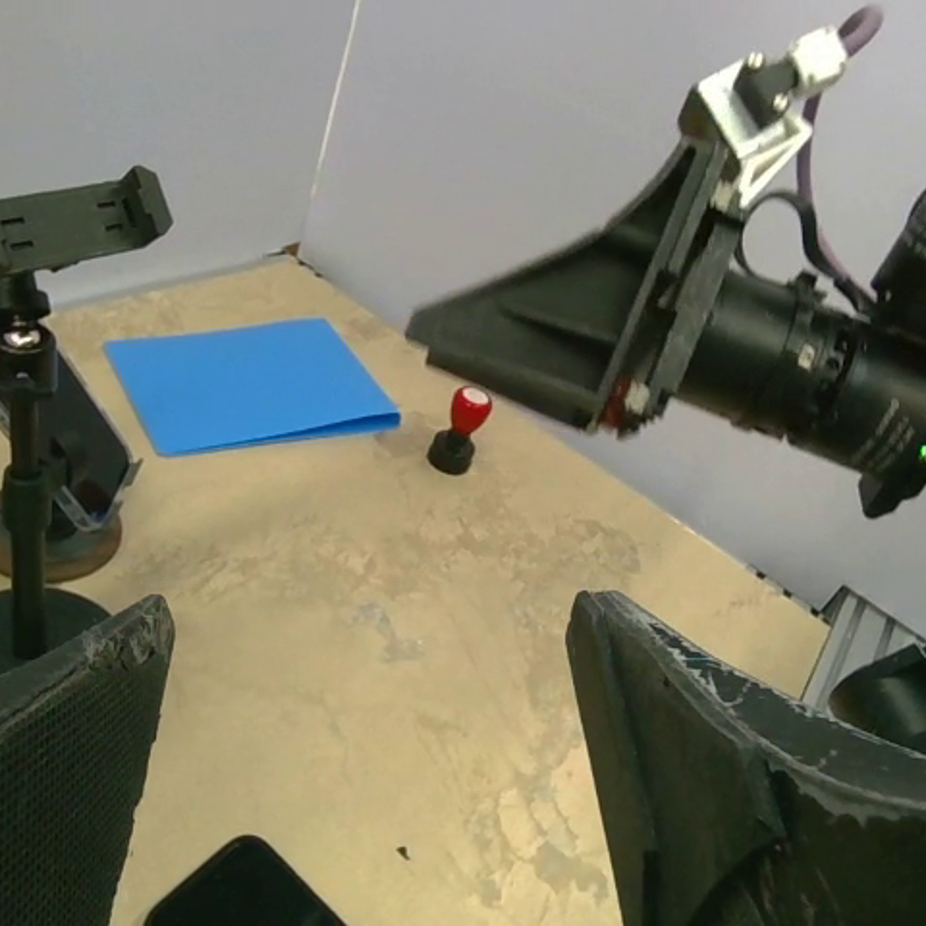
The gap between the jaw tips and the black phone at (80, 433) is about 41.4 cm.
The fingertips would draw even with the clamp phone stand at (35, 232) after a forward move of 19.4 cm.
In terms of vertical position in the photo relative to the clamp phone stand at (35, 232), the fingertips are further down.
